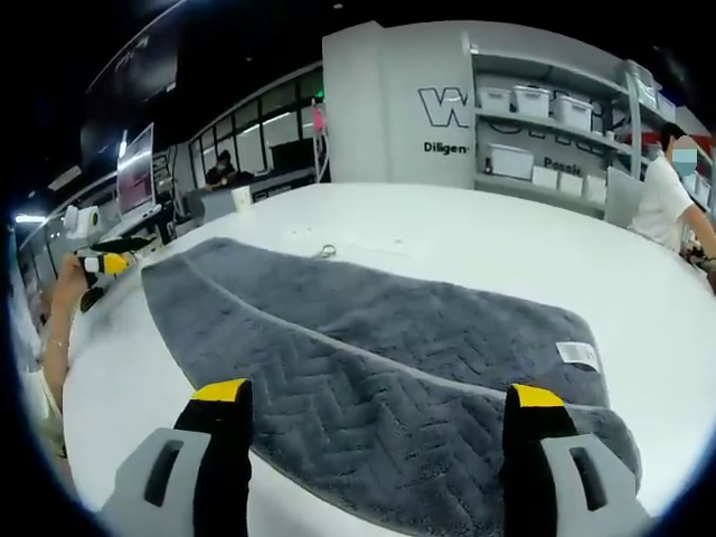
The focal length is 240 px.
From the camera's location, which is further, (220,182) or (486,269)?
(220,182)

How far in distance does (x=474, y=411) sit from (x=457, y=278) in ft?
0.564

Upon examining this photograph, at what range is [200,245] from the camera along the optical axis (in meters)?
0.445

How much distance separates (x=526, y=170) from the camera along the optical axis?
1560mm

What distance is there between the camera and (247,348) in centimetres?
18.6

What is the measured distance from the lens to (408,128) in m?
2.158

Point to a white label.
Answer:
(577, 354)

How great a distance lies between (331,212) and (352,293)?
37.6cm

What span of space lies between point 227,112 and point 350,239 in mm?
5385

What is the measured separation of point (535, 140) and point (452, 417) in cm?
259.7

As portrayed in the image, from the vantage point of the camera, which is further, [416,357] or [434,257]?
[434,257]

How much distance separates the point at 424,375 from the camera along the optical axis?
0.156 metres

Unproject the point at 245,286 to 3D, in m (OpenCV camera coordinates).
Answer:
(-0.163, 0.009, 0.280)

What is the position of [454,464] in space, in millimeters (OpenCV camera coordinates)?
(47, 103, 96)

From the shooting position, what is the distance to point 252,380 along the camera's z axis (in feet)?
0.510

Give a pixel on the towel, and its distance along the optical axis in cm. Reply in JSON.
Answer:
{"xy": [369, 347], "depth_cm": 18.4}

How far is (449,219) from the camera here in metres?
0.466

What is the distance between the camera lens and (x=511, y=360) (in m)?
0.154

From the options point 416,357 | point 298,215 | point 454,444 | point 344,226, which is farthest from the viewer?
point 298,215
